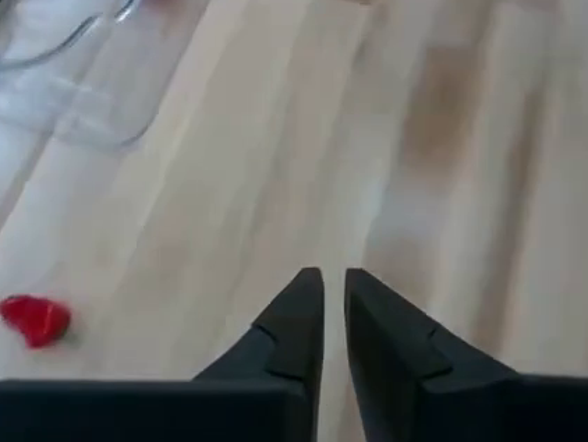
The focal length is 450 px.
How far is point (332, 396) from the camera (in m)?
0.245
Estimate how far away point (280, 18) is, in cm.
33.1
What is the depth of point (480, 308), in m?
0.256
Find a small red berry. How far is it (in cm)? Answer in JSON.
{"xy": [36, 315], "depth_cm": 24.8}
